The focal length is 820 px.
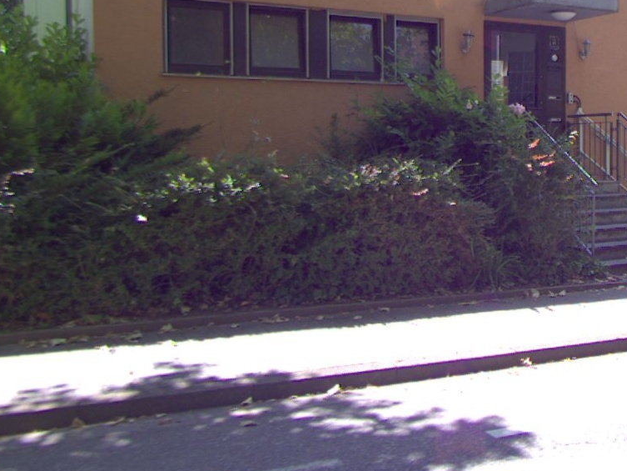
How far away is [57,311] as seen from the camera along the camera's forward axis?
7.05 metres

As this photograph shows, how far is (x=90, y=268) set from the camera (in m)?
7.05

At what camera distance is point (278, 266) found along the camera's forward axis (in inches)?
309

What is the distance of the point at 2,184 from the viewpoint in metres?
7.71

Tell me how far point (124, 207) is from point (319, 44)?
4586mm

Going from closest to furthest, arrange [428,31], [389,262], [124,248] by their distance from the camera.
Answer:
[124,248] < [389,262] < [428,31]

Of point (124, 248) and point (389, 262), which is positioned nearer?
point (124, 248)

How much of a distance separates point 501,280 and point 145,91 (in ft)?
15.6

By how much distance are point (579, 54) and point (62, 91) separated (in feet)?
25.1

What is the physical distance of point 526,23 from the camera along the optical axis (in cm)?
1189

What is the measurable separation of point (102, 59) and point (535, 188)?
516 cm

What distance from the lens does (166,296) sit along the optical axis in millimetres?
7256

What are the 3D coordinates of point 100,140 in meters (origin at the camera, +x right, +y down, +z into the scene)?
(-2.01, -0.90, 8.51)

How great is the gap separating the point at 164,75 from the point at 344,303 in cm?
416

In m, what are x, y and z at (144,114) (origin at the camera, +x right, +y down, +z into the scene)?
(-1.93, -1.39, 10.22)

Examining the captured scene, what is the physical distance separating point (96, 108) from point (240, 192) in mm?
2159

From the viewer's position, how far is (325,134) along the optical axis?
9.53 meters

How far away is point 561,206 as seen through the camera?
8.75 m

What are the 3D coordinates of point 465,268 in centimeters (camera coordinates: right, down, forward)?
(151, 32, 816)

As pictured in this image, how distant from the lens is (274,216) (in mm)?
7615

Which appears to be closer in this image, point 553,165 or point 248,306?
point 248,306

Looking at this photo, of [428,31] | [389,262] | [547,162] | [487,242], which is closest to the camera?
[389,262]

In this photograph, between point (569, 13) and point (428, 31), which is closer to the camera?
point (569, 13)
